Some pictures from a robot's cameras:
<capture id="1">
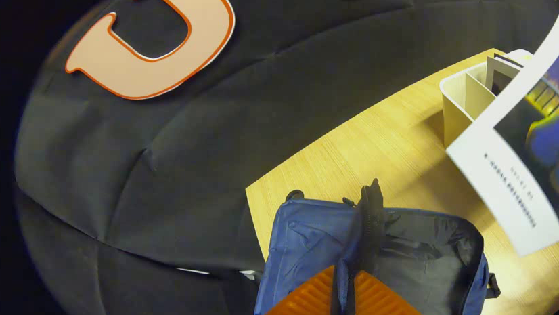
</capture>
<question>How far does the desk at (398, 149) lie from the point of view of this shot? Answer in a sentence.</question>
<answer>The distance between the lens and the desk at (398, 149) is 48.4cm.</answer>
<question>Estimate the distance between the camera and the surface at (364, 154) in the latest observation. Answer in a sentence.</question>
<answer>From the lens, the surface at (364, 154) in the latest observation is about 53.0cm away.</answer>
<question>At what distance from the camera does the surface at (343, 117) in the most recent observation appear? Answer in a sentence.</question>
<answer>Seen from the camera, the surface at (343, 117) in the most recent observation lies at a depth of 59.5cm.</answer>
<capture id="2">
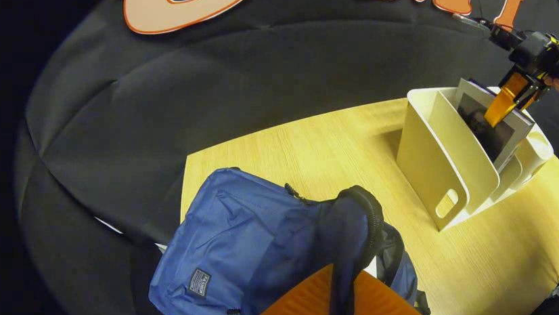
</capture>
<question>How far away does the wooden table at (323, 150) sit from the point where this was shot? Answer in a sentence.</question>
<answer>Measured from the camera, the wooden table at (323, 150) is 54.7cm away.</answer>
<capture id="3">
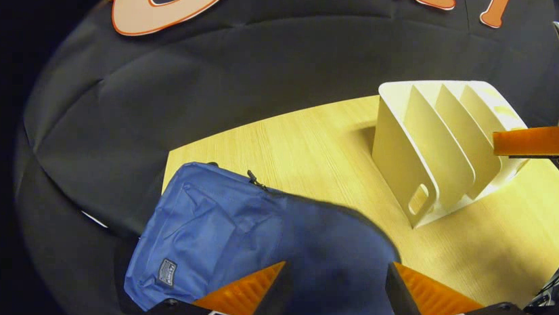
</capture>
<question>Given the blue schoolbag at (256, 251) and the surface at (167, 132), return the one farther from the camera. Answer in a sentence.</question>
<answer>Measured from the camera, the farther of the blue schoolbag at (256, 251) and the surface at (167, 132) is the surface at (167, 132).</answer>
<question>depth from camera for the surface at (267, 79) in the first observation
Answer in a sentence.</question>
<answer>The camera depth at the surface at (267, 79) in the first observation is 43.6cm.</answer>
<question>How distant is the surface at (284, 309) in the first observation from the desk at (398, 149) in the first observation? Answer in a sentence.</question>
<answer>Between the desk at (398, 149) in the first observation and the surface at (284, 309) in the first observation, the distance is 51.1cm.</answer>
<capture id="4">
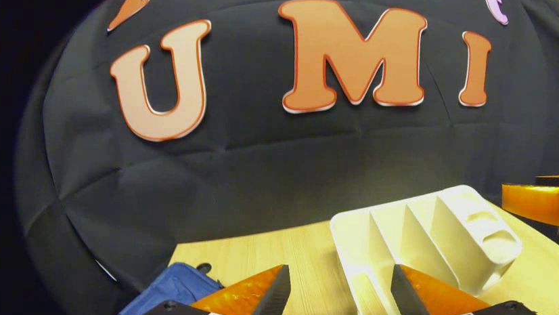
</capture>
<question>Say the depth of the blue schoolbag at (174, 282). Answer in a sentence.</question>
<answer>The estimated depth of the blue schoolbag at (174, 282) from the camera is 37.6cm.</answer>
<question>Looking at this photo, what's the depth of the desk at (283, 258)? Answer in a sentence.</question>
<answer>In this image, the depth of the desk at (283, 258) is roughly 54.9cm.</answer>
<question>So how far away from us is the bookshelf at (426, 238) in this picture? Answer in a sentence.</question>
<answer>The depth of the bookshelf at (426, 238) is 31.1cm.</answer>
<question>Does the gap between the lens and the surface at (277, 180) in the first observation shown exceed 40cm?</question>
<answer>Yes</answer>
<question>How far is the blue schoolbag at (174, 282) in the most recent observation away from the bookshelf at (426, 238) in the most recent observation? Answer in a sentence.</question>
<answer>The distance of the blue schoolbag at (174, 282) in the most recent observation from the bookshelf at (426, 238) in the most recent observation is about 55.0cm.</answer>
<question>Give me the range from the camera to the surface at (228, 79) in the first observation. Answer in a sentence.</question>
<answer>Along the camera's viewing axis, the surface at (228, 79) in the first observation is 41.3cm out.</answer>
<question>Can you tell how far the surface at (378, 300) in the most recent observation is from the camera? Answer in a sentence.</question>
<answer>The camera depth at the surface at (378, 300) in the most recent observation is 33.1cm.</answer>
